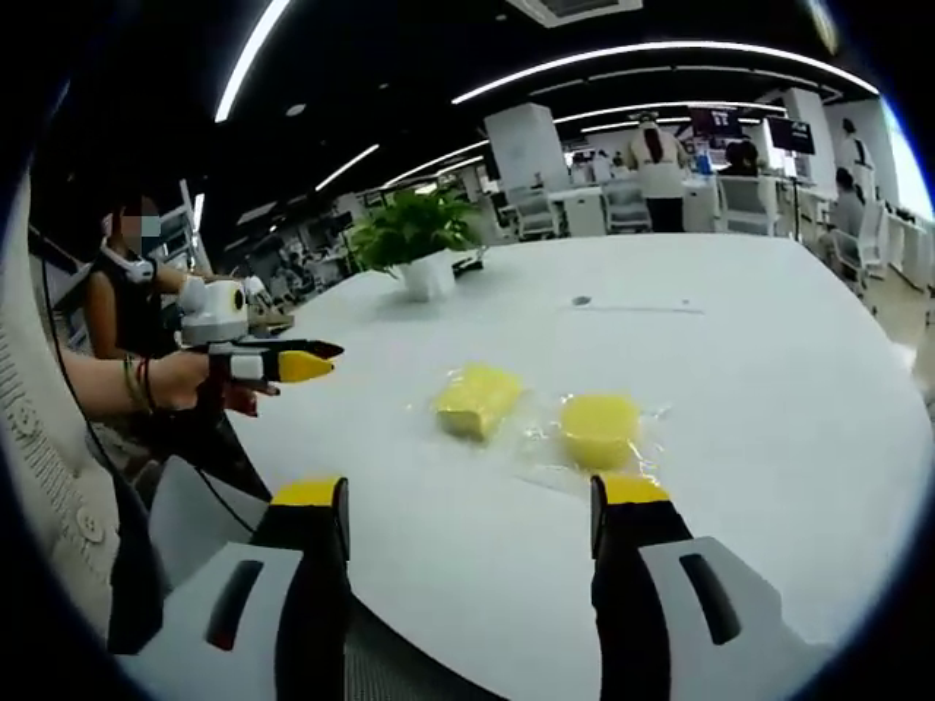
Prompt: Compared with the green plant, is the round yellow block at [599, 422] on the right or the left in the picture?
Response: right

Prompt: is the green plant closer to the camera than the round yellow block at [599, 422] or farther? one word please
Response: farther

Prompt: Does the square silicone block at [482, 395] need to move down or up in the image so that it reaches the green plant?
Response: up

